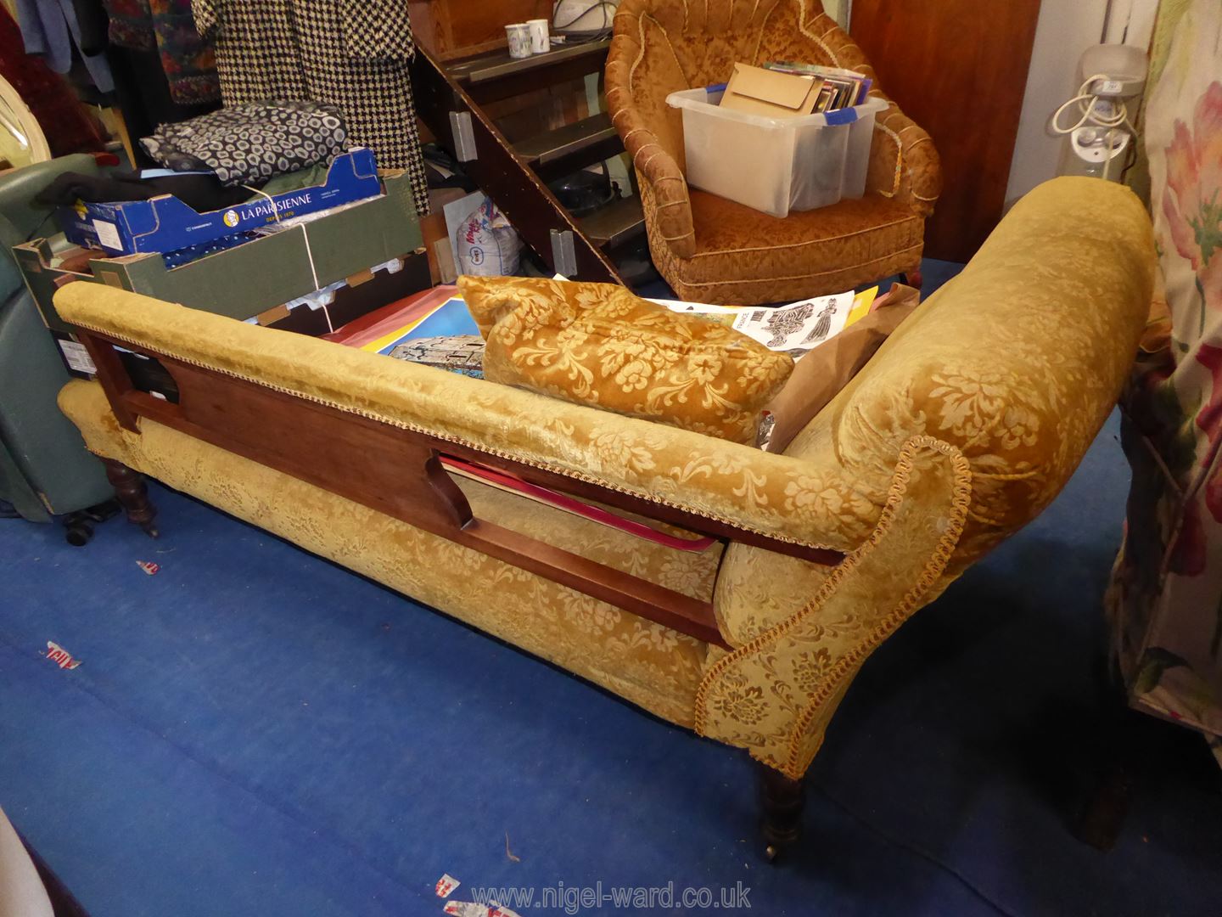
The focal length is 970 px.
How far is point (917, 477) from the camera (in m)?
0.82
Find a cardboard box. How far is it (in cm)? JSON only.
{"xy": [250, 261], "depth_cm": 152.7}
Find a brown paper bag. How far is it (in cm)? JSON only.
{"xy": [835, 366], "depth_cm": 112.5}
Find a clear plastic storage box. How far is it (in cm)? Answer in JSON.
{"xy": [776, 153], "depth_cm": 196.3}
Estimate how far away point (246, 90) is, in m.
2.00
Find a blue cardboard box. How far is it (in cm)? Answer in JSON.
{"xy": [213, 225], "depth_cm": 151.4}
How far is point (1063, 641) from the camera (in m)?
1.38
